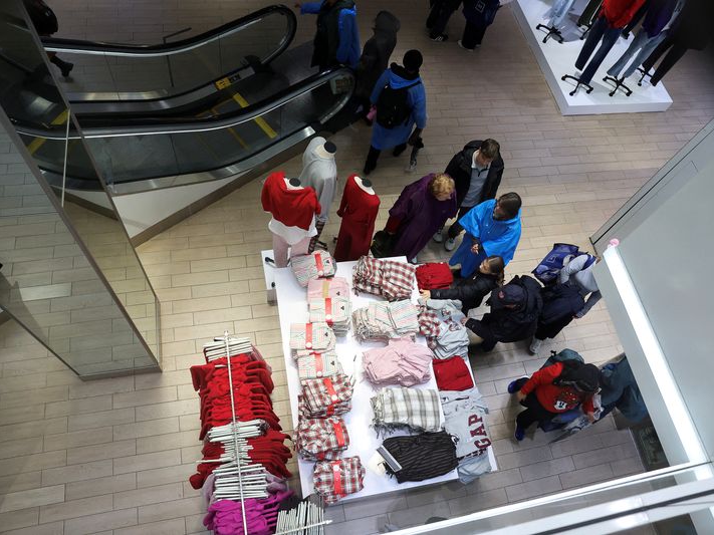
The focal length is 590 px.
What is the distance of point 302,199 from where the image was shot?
5069 millimetres

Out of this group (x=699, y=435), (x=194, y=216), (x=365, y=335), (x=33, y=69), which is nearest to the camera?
(x=33, y=69)

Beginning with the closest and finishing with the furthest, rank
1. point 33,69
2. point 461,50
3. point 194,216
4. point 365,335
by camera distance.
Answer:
point 33,69 < point 365,335 < point 194,216 < point 461,50

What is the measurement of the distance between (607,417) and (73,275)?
547 centimetres

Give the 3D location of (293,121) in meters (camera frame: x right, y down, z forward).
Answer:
(-0.80, -1.84, 7.41)

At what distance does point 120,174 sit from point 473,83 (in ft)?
17.7

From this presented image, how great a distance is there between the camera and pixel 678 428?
4459 millimetres

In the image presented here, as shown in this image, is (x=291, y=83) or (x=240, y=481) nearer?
(x=240, y=481)

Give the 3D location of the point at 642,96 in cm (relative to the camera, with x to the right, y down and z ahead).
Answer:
(454, -272, 925)

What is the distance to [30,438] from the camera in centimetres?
551

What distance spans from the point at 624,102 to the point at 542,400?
19.3 feet

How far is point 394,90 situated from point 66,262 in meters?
3.85

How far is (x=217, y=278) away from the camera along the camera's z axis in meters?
6.56

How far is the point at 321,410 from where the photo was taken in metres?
4.73

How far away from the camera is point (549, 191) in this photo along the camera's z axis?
7965mm

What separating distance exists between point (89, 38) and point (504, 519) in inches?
331

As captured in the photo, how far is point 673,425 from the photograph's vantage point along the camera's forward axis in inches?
177

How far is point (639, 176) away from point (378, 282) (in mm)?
5139

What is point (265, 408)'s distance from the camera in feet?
15.3

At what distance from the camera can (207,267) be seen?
662cm

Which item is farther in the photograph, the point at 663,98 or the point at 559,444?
the point at 663,98

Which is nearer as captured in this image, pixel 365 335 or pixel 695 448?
pixel 695 448

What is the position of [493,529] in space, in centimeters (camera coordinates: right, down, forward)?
(50, 97, 215)
